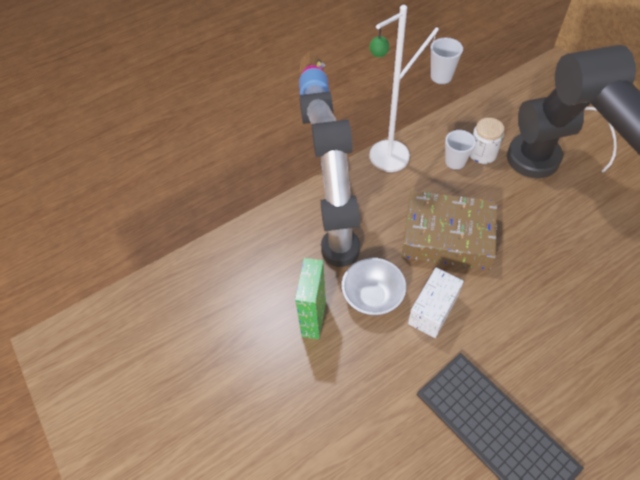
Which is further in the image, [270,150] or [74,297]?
[270,150]

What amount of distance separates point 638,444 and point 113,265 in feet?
5.893

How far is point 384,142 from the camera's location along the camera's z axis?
1.482 m

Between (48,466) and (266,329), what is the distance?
1.040 m

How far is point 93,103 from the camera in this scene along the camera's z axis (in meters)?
2.641

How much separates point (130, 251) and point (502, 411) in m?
1.574

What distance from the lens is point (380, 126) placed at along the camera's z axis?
2.484m

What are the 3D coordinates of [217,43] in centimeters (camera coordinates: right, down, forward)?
(-52.8, -101.1, 285.1)

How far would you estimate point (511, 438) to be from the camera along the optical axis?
105.5 cm

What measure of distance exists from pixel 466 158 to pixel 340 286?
47.2 cm

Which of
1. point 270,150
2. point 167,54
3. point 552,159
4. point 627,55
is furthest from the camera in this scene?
point 167,54

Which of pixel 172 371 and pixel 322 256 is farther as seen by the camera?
pixel 322 256

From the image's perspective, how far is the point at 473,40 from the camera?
9.131 ft

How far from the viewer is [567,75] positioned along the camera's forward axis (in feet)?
3.682

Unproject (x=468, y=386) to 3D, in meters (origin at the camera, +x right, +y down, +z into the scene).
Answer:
(0.298, 0.294, 1.110)

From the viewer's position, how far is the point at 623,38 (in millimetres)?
1494

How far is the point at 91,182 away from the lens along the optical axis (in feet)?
7.779

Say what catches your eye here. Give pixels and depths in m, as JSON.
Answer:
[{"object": "keyboard", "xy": [495, 426], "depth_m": 1.068}]
